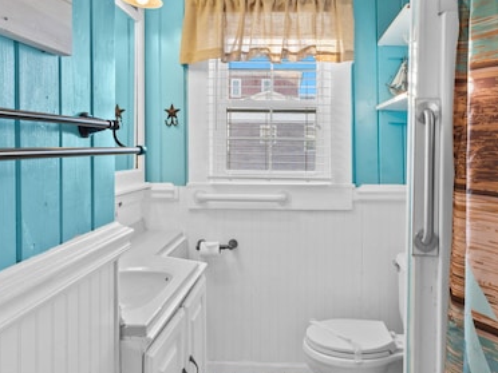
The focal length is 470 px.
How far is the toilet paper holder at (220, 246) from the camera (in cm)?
258.6
